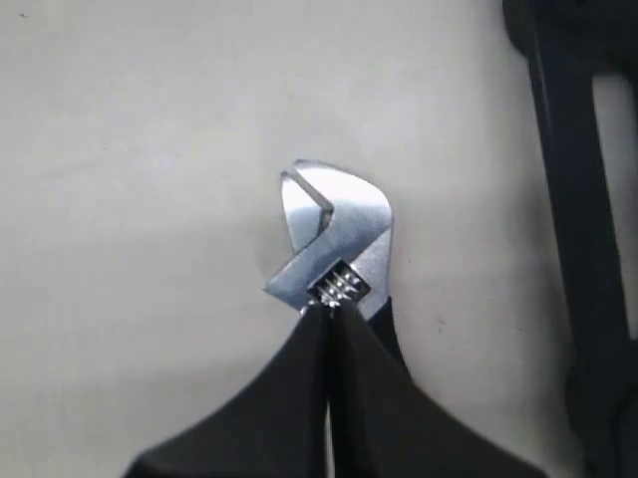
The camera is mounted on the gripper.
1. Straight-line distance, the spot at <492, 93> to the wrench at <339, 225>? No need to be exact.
7cm or so.
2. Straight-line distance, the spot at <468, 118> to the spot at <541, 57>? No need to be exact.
3cm or so.
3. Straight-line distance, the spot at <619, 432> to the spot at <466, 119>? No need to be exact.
11cm or so.
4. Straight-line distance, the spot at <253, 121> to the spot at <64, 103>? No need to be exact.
7cm or so.
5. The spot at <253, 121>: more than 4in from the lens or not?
yes
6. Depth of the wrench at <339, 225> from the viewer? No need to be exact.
Looks like 16cm.
